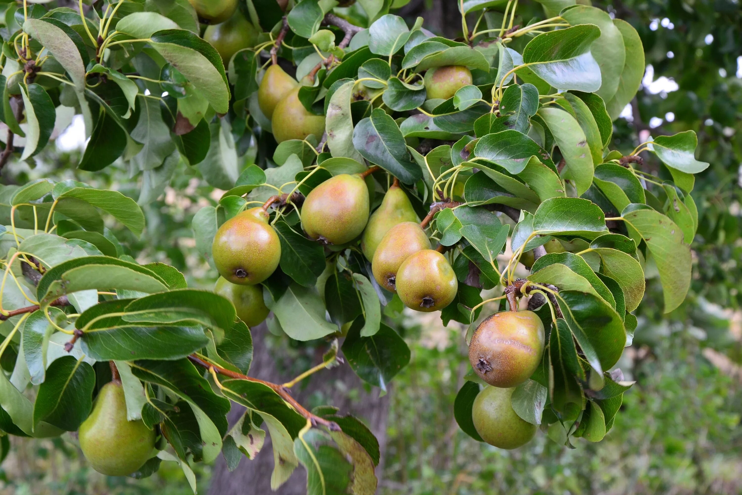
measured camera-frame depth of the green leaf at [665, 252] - 73.5 cm
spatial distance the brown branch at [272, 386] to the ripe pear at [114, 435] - 13.9 cm
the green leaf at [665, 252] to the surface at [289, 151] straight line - 37.0 cm
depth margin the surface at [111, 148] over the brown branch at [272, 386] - 25.2 cm
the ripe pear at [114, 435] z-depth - 67.5 cm
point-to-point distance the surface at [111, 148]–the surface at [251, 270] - 28.5 cm
